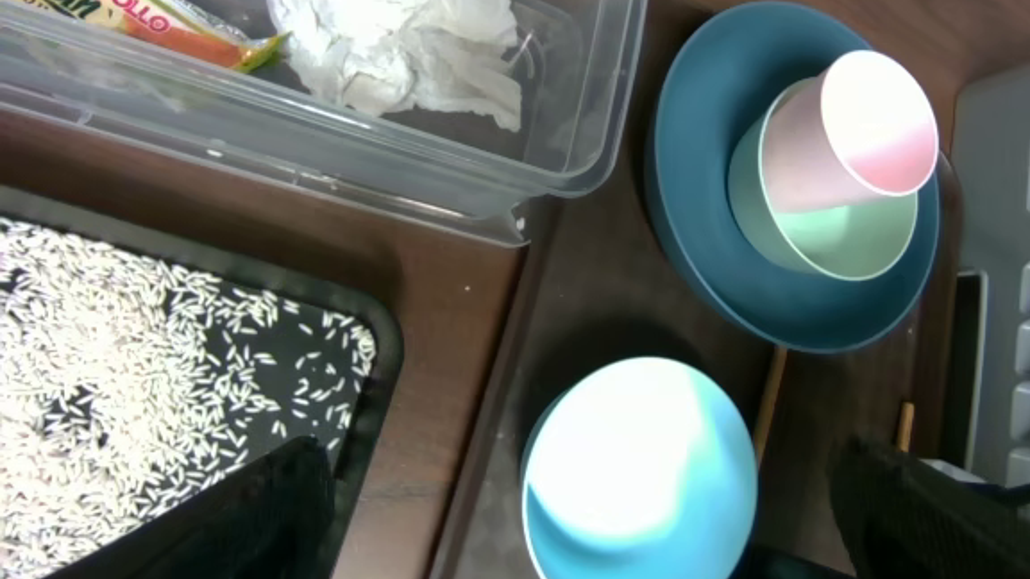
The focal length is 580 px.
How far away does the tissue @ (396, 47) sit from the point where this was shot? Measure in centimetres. 26.6
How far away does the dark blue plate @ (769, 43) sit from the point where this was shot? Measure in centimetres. 35.4
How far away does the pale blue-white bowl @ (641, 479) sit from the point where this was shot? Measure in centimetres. 30.8
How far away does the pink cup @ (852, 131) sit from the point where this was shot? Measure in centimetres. 30.5
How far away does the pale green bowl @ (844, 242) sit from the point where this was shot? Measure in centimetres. 34.1
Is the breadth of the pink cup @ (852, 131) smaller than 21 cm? yes
